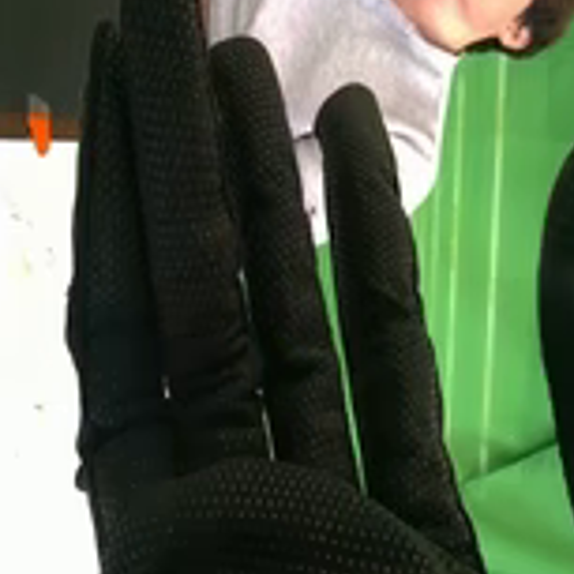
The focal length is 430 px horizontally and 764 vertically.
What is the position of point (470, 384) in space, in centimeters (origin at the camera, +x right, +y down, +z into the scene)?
(58.2, 17.4, 134.9)

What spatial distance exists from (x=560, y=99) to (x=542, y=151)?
0.085m

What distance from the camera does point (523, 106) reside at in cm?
115.2

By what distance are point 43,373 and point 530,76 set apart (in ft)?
4.093

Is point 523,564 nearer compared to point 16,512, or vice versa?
point 16,512

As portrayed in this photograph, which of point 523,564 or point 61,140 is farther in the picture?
point 523,564

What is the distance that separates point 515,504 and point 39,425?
1579 mm

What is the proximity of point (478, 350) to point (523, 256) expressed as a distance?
21.0 cm

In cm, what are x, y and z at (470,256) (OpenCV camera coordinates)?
(54.8, -5.1, 126.9)

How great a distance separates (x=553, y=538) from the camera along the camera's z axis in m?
1.450

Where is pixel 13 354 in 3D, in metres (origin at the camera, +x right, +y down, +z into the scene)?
(-0.146, 0.020, 0.223)

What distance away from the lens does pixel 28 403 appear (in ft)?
0.766

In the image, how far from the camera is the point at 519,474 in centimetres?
144.8

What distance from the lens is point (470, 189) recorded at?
1.244 m

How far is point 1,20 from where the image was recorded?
0.211 metres

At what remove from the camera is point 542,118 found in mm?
1138

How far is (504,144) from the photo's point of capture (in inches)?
46.92

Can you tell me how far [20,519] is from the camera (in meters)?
0.231

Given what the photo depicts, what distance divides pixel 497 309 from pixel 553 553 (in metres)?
0.589

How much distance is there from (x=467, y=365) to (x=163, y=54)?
139.9cm
